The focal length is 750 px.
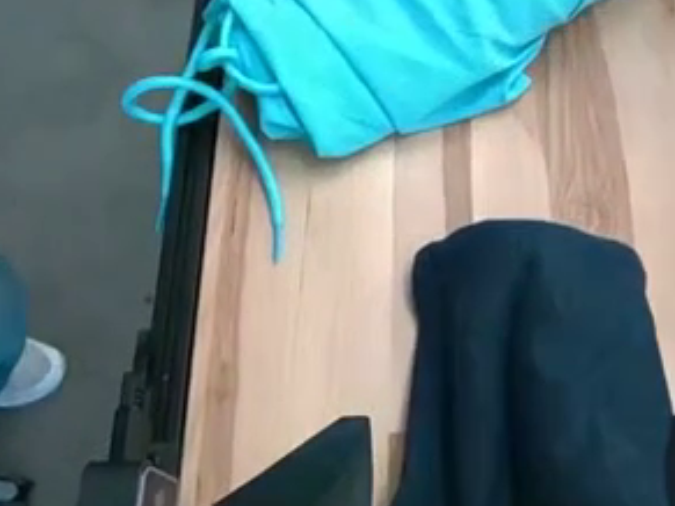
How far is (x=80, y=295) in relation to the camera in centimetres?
135.3

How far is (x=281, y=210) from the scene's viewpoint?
41.5 centimetres

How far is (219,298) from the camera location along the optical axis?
0.399m

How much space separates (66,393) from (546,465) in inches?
44.32

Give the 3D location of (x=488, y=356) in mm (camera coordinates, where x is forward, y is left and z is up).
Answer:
(328, -68, -46)

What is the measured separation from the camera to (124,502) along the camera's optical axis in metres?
0.305

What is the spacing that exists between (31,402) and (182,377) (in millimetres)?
1006

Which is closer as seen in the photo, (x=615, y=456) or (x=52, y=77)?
(x=615, y=456)

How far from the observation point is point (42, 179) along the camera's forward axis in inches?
56.92

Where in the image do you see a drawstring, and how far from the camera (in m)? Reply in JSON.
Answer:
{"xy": [214, 98], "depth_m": 0.419}

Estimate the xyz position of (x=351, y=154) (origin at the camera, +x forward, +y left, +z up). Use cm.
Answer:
(43.2, -0.9, 5.5)

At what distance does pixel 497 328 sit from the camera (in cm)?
33.0

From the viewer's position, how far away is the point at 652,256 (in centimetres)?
39.8

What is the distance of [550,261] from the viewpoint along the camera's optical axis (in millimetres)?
328

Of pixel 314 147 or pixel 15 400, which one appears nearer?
pixel 314 147

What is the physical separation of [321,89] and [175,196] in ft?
0.322

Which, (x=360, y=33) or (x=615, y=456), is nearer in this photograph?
(x=615, y=456)

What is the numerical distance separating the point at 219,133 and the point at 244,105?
2.1 cm
